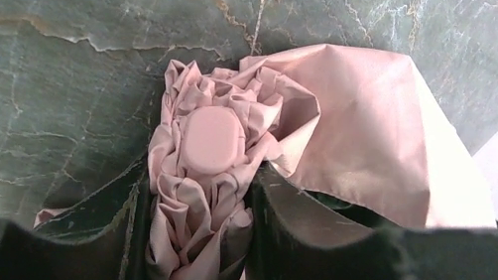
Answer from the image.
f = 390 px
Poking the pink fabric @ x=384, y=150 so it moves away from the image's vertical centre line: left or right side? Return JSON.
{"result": "left"}
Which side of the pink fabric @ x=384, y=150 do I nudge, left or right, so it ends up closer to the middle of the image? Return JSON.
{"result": "right"}
